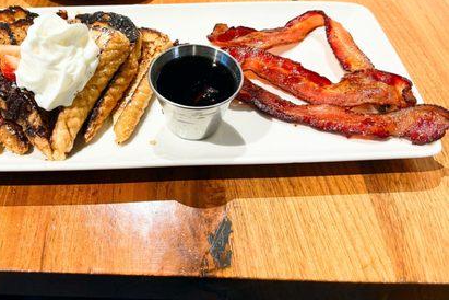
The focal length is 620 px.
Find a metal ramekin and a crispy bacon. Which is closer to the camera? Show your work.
Metal ramekin: pixel (191, 114), depth ≈ 39.5 cm
Crispy bacon: pixel (323, 85), depth ≈ 44.2 cm
Compare the depths: 39.5 < 44.2
Answer: metal ramekin
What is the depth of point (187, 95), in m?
0.415
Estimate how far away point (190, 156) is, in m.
0.404
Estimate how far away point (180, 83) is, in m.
0.421
